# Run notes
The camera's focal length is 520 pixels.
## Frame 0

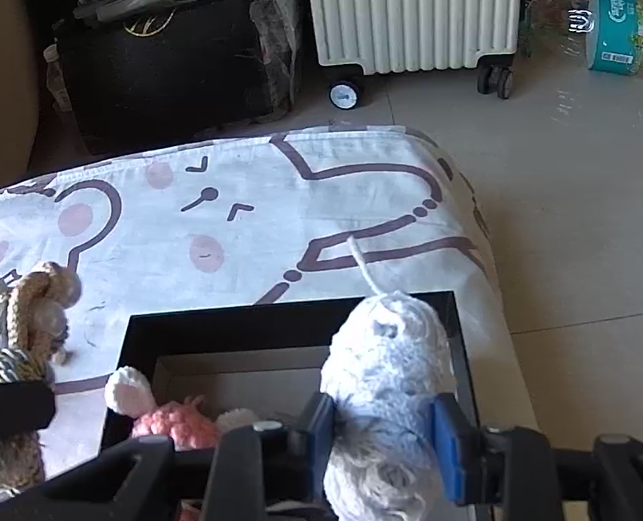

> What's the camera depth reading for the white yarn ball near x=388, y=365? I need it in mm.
139 millimeters.
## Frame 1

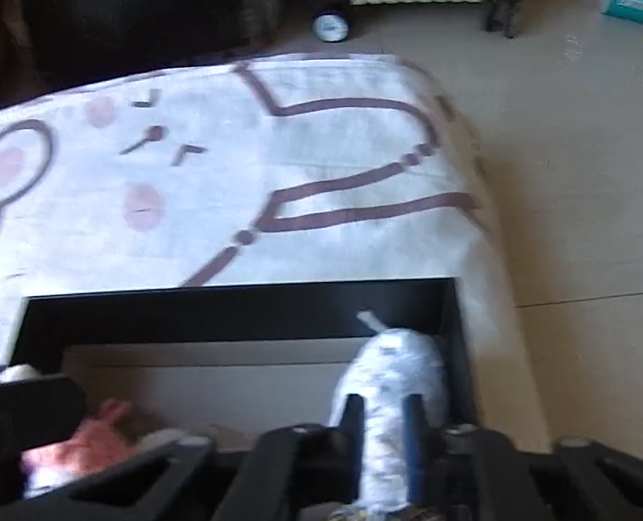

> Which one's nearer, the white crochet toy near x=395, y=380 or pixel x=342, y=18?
The white crochet toy near x=395, y=380.
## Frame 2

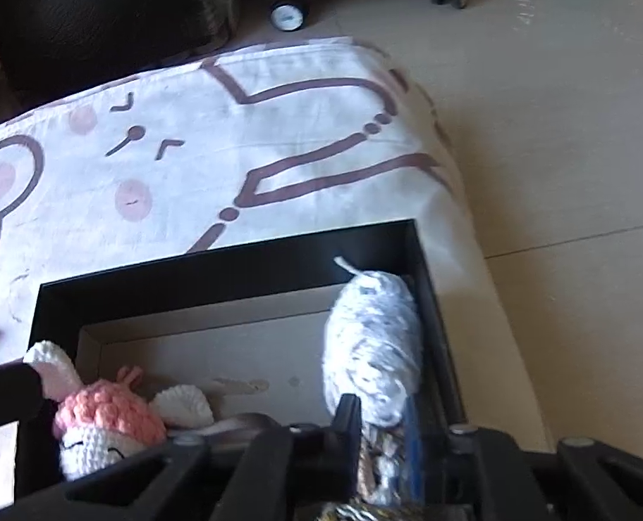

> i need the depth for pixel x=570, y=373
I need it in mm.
422 millimeters.
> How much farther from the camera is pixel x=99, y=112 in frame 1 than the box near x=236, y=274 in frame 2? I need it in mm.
155 millimeters.
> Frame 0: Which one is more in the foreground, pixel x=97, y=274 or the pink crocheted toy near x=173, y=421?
The pink crocheted toy near x=173, y=421.
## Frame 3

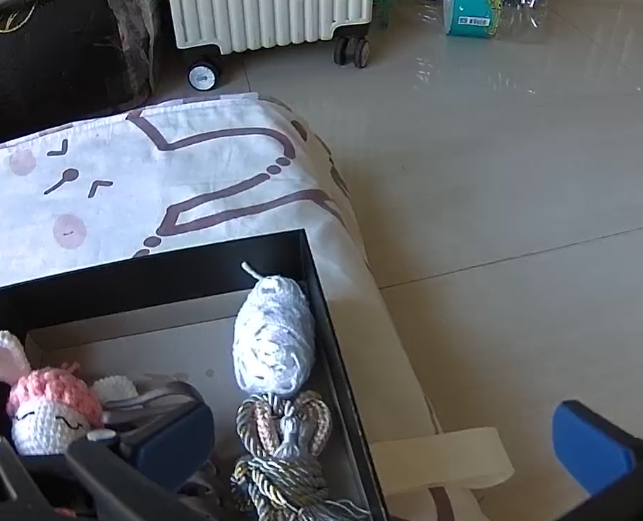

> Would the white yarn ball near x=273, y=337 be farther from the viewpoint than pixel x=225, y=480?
Yes.
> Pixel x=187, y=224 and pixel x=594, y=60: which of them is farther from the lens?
Pixel x=594, y=60.
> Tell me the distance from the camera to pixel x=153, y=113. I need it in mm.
498 millimeters.
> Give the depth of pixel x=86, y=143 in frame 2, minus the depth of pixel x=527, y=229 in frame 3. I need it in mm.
-208 millimeters.
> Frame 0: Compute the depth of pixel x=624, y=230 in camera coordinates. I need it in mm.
616 millimeters.
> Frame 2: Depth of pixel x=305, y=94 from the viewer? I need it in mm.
410 millimeters.
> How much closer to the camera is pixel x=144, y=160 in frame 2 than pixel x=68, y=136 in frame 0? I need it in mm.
513 millimeters.
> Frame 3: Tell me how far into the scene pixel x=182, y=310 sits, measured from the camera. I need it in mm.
328 millimeters.
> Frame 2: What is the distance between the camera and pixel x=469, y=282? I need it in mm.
310 millimeters.
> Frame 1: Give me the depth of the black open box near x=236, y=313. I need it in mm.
227 millimeters.
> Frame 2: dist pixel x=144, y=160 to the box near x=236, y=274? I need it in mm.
191 millimeters.
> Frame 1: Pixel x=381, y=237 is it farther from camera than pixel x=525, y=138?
No.
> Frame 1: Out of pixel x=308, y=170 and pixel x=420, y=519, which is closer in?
Pixel x=420, y=519.
